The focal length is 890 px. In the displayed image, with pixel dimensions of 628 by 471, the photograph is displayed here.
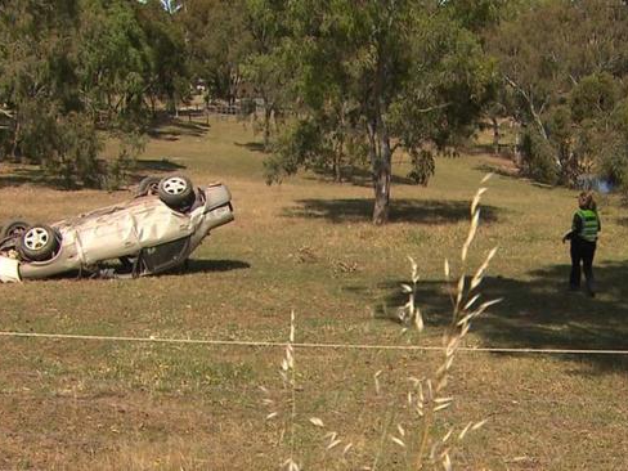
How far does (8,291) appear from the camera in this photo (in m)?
14.3

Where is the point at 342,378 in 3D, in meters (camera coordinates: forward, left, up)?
(9.02, -0.29, -1.46)

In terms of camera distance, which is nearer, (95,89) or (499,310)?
(499,310)

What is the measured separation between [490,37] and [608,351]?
52.5 m

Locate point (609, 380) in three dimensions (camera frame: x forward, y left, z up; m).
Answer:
(9.46, -3.14, -1.54)

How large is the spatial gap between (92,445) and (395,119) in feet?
72.6

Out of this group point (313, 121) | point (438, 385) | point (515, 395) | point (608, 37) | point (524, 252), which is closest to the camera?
point (438, 385)

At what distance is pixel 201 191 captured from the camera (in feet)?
53.4

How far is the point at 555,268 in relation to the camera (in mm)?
18632

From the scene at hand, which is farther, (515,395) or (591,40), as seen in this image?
(591,40)

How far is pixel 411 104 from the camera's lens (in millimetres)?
27685

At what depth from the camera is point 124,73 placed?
59664 millimetres

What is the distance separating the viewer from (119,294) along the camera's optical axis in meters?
14.3

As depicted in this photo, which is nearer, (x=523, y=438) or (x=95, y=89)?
(x=523, y=438)

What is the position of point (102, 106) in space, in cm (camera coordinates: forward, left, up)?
(4555, 1088, 665)

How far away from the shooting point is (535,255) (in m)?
20.7

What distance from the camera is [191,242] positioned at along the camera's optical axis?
52.4ft

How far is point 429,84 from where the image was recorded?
88.0 ft

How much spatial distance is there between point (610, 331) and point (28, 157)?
3361 centimetres

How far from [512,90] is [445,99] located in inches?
1275

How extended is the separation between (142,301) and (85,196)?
21.7m

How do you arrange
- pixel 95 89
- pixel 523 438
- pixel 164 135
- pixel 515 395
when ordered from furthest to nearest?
pixel 164 135 > pixel 95 89 > pixel 515 395 > pixel 523 438

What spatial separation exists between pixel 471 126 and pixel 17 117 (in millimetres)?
17963
